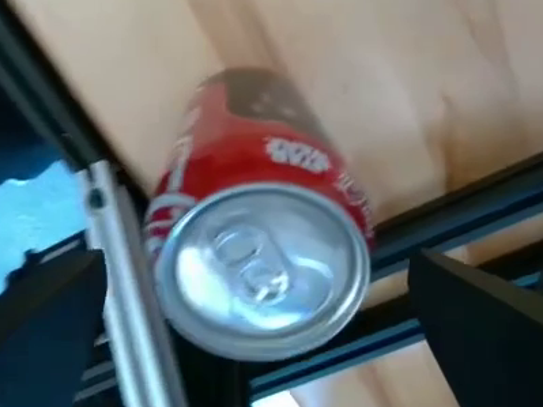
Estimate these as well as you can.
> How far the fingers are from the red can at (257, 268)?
around 0.004 m
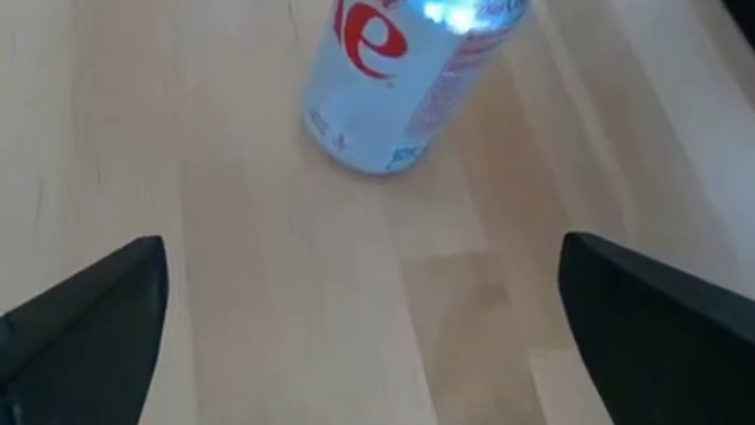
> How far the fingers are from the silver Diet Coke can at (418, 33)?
around 0.124 m
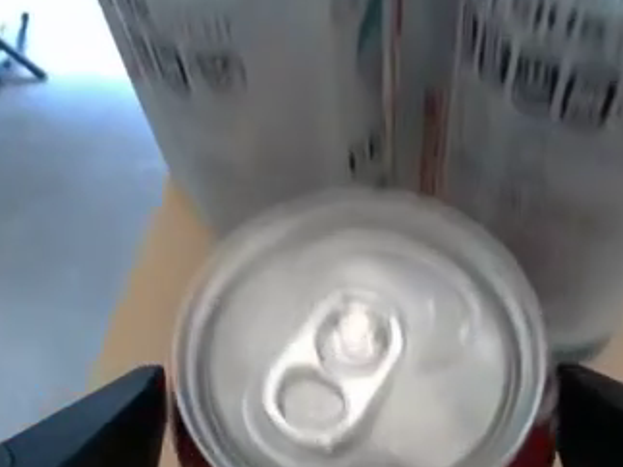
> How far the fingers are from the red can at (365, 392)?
around 0.027 m
